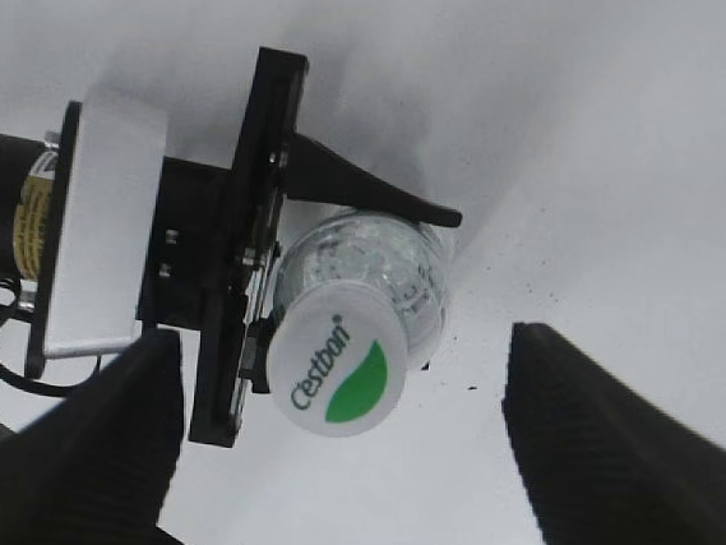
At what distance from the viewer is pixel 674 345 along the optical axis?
0.982 ft

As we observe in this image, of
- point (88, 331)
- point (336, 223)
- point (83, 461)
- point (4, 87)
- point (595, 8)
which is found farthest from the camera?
point (4, 87)

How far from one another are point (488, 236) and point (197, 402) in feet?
0.50

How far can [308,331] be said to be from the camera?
135 millimetres

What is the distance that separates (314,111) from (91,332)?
173 millimetres

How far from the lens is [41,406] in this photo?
34.8cm

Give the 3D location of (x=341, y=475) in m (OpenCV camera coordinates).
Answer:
(-0.011, 0.106, 0.335)

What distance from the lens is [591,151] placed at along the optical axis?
288 millimetres

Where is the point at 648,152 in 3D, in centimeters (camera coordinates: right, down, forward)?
(12.9, -5.4, 28.5)

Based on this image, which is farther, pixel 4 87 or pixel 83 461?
pixel 4 87

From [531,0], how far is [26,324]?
0.995ft

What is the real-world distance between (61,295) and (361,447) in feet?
0.68

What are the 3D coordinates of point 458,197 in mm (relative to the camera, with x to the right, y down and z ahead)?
(46, -36, 300)

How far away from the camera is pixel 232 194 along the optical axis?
0.22 metres

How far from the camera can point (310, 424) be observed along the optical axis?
0.14m

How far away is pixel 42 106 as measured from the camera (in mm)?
319

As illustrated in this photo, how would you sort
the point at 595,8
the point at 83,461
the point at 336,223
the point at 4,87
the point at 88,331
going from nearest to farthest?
the point at 83,461, the point at 88,331, the point at 336,223, the point at 595,8, the point at 4,87

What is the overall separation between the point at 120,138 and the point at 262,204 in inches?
3.39

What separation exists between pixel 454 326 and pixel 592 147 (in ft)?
0.35

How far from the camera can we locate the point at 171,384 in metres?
0.12

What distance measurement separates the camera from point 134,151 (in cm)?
15.7

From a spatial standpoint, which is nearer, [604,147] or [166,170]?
[166,170]

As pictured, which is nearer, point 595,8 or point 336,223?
point 336,223
